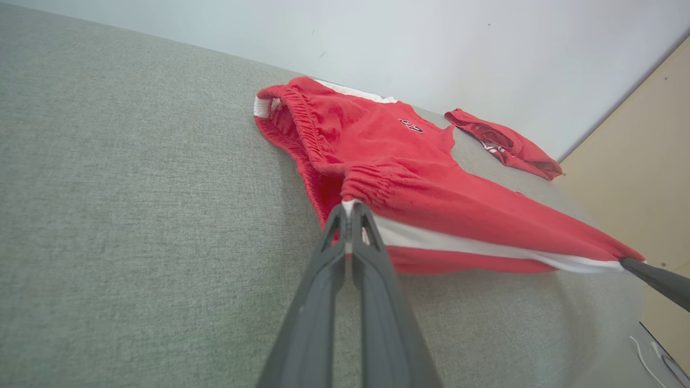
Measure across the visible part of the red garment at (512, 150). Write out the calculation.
Physical size ≈ 25.4 cm
Edge pixels: (451, 111), (555, 177)
Apparent size = √((555 − 451)² + (177 − 111)²) = 123 px
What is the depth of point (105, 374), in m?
0.104
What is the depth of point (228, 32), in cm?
48.4
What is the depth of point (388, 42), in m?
0.597
